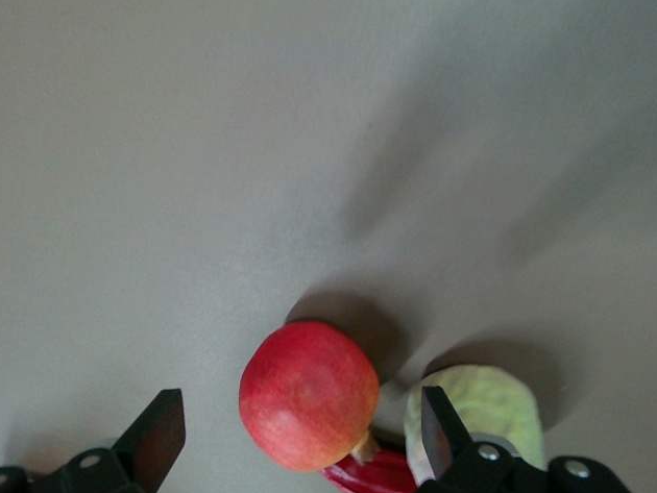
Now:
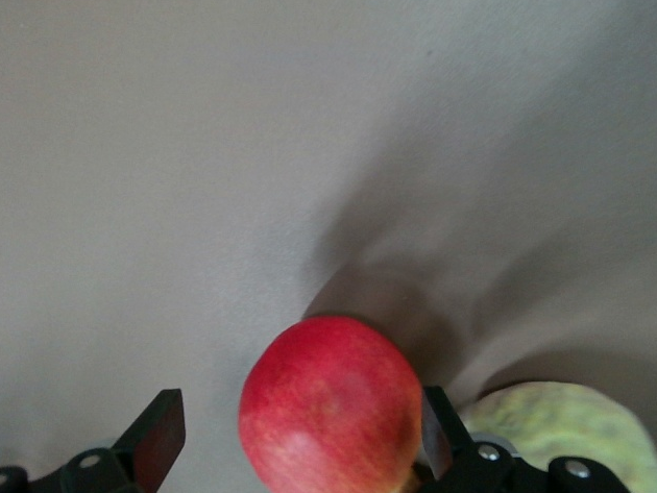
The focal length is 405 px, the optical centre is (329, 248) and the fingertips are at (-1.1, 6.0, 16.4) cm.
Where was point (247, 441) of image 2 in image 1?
[246, 418]
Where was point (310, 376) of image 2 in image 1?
[289, 370]
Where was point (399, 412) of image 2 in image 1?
[355, 392]
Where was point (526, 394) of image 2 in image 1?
[451, 375]
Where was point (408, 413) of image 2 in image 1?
[362, 393]
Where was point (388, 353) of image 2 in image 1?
[348, 350]
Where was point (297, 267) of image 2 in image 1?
[280, 282]
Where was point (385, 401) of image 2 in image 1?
[344, 386]
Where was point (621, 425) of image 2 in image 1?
[512, 395]
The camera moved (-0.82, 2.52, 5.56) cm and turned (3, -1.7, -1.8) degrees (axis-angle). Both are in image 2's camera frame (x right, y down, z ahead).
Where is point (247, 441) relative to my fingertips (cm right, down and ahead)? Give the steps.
In image 1: (246, 418)
Lens distortion: small
Without the rotation = (246, 418) rotated by (-3, 1.7, 1.8) degrees = (251, 440)
Disparity in x = 251 - 247 = 4 px, too small to triangulate
Estimated depth: about 15.2 cm
Right of the camera = (x - centre x) * depth / focal length = (247 - 329) * 15.2 / 405 = -3.1 cm
Down from the camera = (y - centre y) * depth / focal length = (441 - 248) * 15.2 / 405 = 7.2 cm
From the fingertips = (right, down, depth) - fingertips = (-3.1, 7.2, 15.2) - (-1.1, 6.0, 16.4) = (-2.0, 1.2, -1.2) cm
Between the fingers? maybe
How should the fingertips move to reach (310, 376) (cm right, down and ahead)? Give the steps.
In image 1: (289, 370)
Lens distortion: small
Without the rotation = (289, 370) rotated by (-3, 1.7, 1.8) degrees = (296, 392)
Disparity in y = 392 - 376 = 16 px
Pixels from centre = 392 - 248 = 144 px
Depth = (focal length * move down - pixels from centre * move ahead) / disparity = (405 * 2.52 - 144 * 5.56) / 16 = (1020.6 - 800.64) / 16 = 219.96 / 16 = 13.7 cm
Right of the camera = (x - centre x) * depth / focal length = (310 - 329) * 13.7 / 405 = -0.6 cm
Down from the camera = (y - centre y) * depth / focal length = (376 - 248) * 13.7 / 405 = 4.3 cm
From the fingertips = (right, down, depth) - fingertips = (-0.6, 4.3, 13.7) - (-1.1, 6.0, 16.4) = (0.5, -1.7, -2.7) cm
Between the fingers? no
